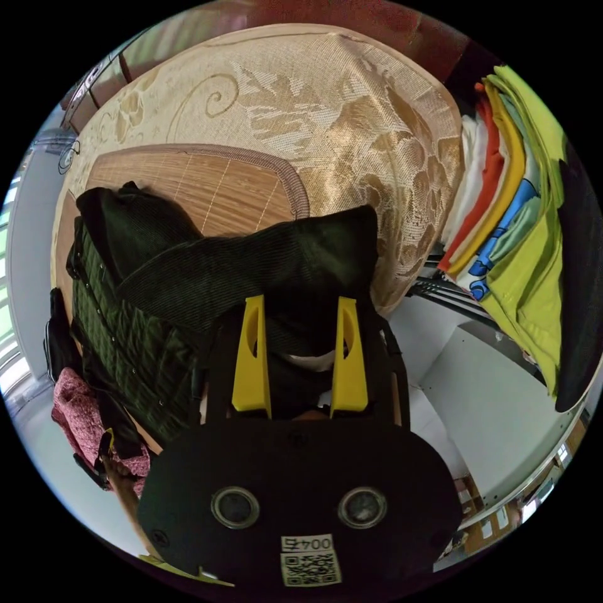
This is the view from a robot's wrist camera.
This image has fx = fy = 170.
> Please report the distance between the lens and pixel (380,272). [inches] Round it. Write numbers in words.
Eight inches
> In this picture, how far from the camera is pixel (399,432) in inches? Round it. Write numbers in words.
Two inches
> At what distance from the camera does pixel (150,325) appear in inches? Round it. Write numbers in words.
Eight inches
> Which has more distance from the camera: pixel (218,244) or pixel (355,447)?
Pixel (218,244)
> hey which is further back, pixel (357,410) or pixel (170,222)
Pixel (170,222)
